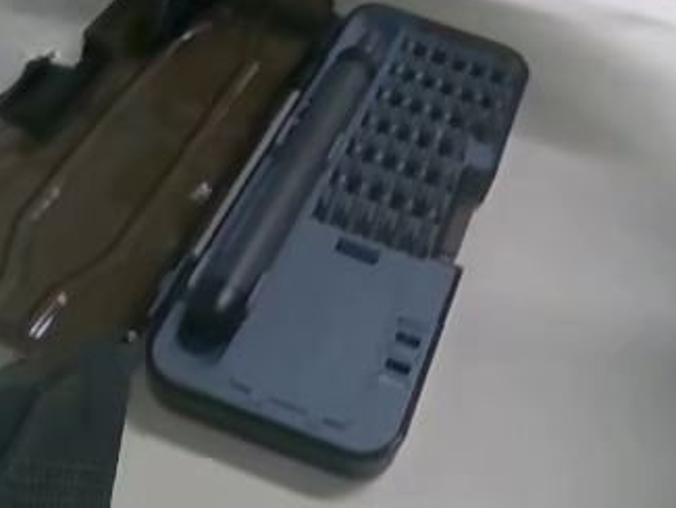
which nearer the spot at pixel [348, 494] vs the spot at pixel [13, 219]:
spot at pixel [348, 494]
distance between the spot at pixel [533, 432] and the spot at pixel [13, 219] (inches):
6.9
Euclidean the spot at pixel [348, 494]–the spot at pixel [184, 463] (inches):
1.8
dist the spot at pixel [325, 454] to the spot at pixel [231, 342] (inches):
1.7
